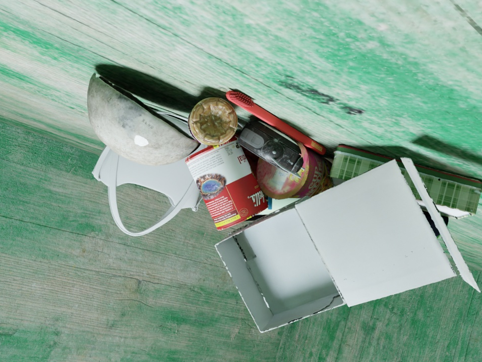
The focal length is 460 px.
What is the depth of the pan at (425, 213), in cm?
75.8
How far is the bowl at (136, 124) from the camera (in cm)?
66.8
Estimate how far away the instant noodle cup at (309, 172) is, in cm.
73.3
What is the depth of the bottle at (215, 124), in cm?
64.1
